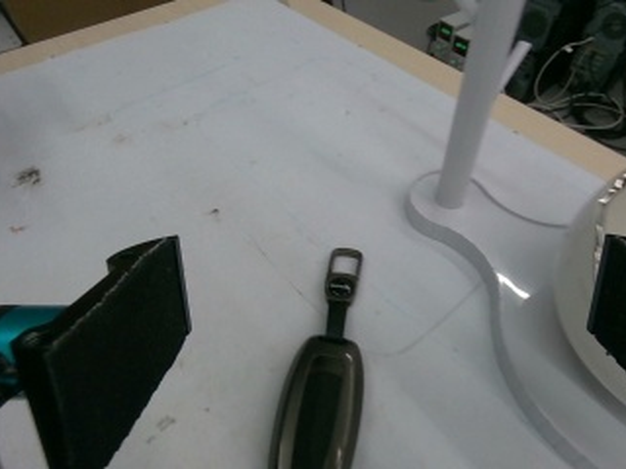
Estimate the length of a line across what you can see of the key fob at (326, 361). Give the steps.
Real span ≈ 3.6 cm
Edges: (295, 356), (363, 367)
Apparent span = √((363 - 295)² + (367 - 356)²) = 69 px
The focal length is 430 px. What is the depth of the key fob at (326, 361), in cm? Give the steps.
Distance = focal length × real span / apparent span = 430 × 3.6 / 69 = 22.4 cm
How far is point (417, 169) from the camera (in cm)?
33.6
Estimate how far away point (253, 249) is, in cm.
28.5
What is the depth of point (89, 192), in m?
0.32
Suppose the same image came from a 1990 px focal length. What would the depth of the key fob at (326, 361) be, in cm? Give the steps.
Distance = focal length × real span / apparent span = 1990 × 3.6 / 69 = 103.8 cm
